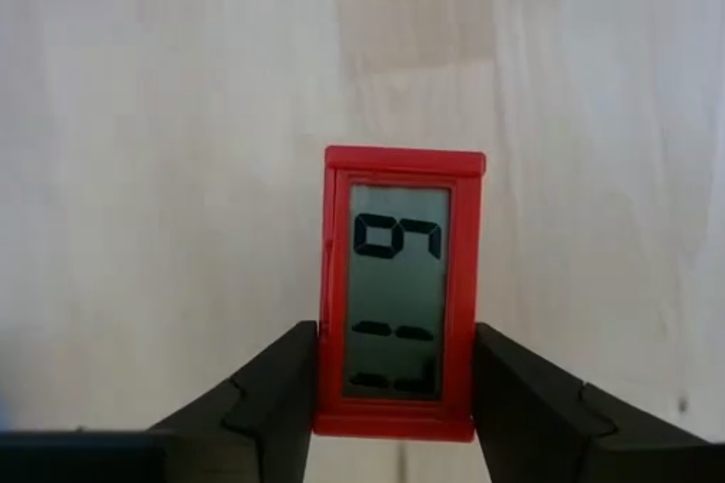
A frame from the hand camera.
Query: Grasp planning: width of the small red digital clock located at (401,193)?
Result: 3.2 centimetres.
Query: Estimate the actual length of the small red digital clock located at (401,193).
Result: 6.0 centimetres.
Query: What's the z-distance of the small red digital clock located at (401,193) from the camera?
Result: 9.8 centimetres.
